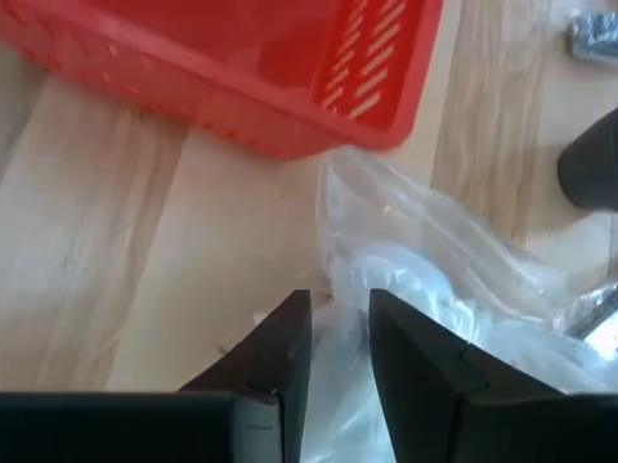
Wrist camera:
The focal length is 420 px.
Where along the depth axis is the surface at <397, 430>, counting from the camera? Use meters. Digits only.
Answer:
0.083
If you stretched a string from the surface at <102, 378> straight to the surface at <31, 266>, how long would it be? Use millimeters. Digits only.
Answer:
37
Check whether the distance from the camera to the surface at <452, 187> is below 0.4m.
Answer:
yes
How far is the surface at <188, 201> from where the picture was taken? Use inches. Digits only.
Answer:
5.1
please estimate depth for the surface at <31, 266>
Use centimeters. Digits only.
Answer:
11.3
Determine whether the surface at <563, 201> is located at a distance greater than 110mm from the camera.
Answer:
yes
